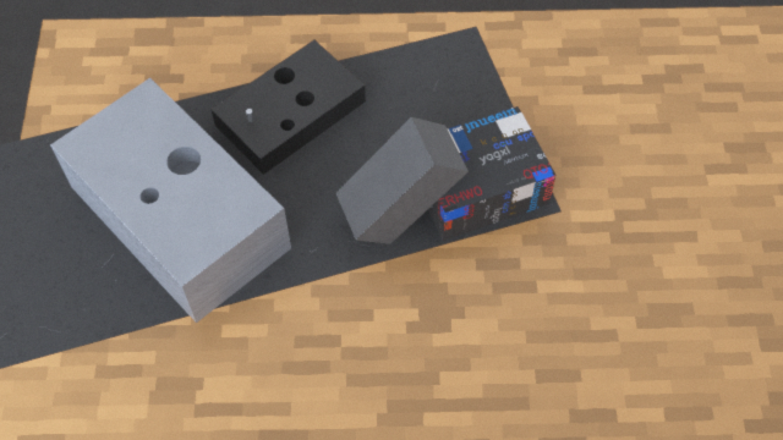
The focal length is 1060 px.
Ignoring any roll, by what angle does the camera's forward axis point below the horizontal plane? 60 degrees
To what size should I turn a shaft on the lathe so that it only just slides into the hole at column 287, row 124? 1.4 cm
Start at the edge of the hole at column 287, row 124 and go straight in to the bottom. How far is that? 1.4 cm
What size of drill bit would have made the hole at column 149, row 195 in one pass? 1.6 cm
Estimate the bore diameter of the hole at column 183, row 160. 3.0 cm
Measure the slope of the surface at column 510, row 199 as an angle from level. 90 degrees
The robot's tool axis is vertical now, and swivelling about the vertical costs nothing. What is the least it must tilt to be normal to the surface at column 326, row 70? 0 degrees
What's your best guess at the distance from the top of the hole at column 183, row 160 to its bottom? 2.4 cm
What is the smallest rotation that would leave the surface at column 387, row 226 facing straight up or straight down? 90 degrees
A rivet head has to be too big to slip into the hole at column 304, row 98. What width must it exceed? 1.8 cm
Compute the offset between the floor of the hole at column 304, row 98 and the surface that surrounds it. 1.5 cm
